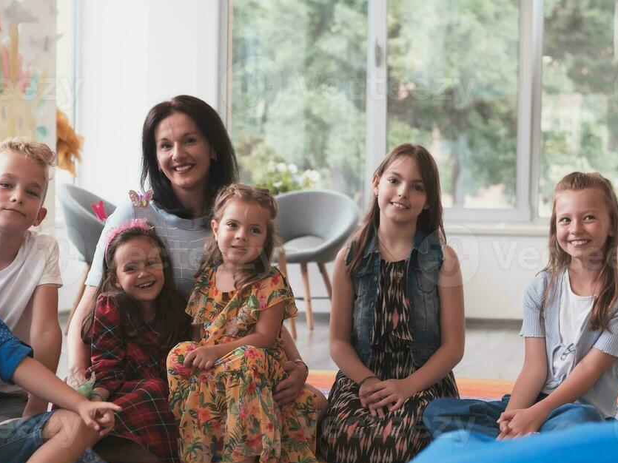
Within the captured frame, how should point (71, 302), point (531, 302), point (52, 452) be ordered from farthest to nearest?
1. point (71, 302)
2. point (531, 302)
3. point (52, 452)

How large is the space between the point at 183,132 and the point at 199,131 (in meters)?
0.04

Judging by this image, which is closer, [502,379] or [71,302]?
[502,379]

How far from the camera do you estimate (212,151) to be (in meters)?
2.66

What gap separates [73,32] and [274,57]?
1.23m

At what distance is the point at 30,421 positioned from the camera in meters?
2.08

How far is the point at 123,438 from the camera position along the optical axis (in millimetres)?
2410

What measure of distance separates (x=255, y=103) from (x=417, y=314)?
13.2ft

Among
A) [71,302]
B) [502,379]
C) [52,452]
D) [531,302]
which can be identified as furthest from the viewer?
[71,302]

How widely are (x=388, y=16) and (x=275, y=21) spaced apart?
705 millimetres

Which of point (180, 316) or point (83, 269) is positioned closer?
point (180, 316)

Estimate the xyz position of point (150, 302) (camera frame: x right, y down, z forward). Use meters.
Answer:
(-0.39, 0.18, 2.52)

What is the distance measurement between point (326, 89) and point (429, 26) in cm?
73

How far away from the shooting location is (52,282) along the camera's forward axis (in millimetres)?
2378

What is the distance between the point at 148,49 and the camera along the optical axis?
623cm

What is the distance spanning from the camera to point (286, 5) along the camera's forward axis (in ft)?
20.9

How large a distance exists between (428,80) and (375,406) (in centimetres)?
404

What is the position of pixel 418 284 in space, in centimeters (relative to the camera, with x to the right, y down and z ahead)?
(28, 13, 258)

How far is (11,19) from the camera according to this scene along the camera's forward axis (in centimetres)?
437

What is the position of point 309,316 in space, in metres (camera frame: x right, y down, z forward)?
(0.00, 0.45, 5.31)

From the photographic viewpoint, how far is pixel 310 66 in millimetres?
6349

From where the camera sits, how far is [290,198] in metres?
5.47

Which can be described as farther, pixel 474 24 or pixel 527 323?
pixel 474 24
